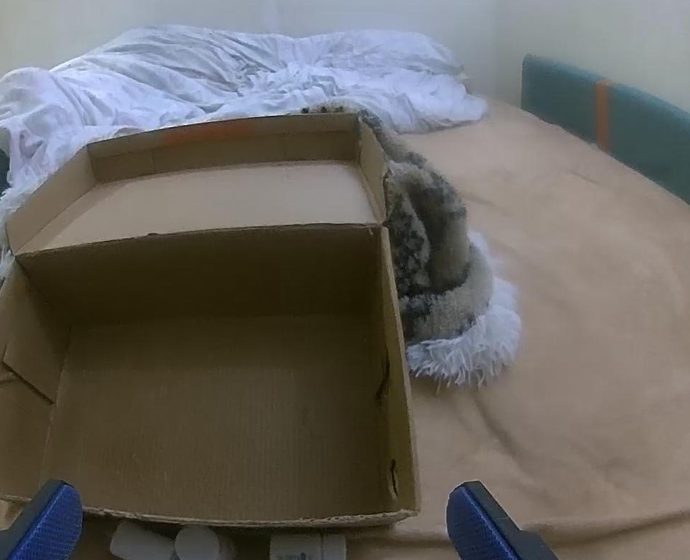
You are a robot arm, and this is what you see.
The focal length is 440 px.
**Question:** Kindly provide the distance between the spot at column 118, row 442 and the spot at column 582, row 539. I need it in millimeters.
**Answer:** 359

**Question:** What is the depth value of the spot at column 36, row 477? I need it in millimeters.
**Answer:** 259

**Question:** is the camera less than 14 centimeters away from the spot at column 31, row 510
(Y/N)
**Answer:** Y.

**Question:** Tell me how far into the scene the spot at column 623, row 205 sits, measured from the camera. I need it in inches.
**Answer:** 30.0

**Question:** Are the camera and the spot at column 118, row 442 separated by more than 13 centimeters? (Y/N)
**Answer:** Y.

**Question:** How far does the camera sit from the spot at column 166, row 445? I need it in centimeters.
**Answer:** 29.3

